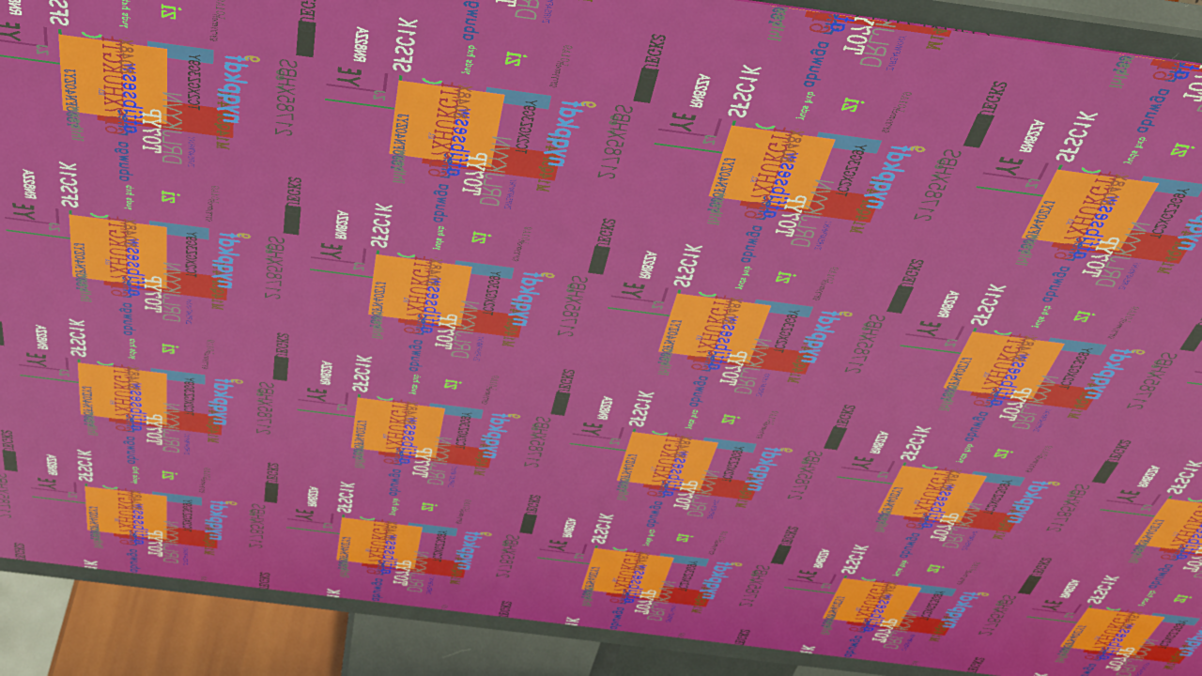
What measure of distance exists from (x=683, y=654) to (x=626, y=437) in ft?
0.52

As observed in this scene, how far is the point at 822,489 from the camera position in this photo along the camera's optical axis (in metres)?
0.71

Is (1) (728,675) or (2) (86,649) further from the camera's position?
(2) (86,649)

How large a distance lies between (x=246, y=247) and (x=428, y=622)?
31.6cm

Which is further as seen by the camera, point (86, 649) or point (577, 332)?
point (86, 649)

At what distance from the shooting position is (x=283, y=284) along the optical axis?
0.64m

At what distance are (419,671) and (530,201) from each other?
1.124 ft

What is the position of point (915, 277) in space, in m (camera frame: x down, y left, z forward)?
(-0.014, -0.071, 0.613)

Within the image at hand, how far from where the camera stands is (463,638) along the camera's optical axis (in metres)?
0.91

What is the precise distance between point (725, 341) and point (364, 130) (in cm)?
11.3

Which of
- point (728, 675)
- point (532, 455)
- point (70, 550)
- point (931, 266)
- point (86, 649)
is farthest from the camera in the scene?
point (86, 649)

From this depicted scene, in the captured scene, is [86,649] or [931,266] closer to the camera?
[931,266]

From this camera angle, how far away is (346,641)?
2.982ft

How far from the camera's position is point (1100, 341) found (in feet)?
2.07

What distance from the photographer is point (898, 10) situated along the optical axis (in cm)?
52.9

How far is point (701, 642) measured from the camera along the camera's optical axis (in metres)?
0.80

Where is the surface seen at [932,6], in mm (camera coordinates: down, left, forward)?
(-65, -65, 527)

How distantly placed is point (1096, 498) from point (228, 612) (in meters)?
0.34

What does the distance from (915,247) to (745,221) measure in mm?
39

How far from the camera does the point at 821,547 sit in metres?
0.74

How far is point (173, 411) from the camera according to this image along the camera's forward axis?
694mm

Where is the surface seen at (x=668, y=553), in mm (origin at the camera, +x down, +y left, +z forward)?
(59, -18, 746)

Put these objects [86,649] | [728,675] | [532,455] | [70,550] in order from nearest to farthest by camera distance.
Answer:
1. [532,455]
2. [70,550]
3. [728,675]
4. [86,649]
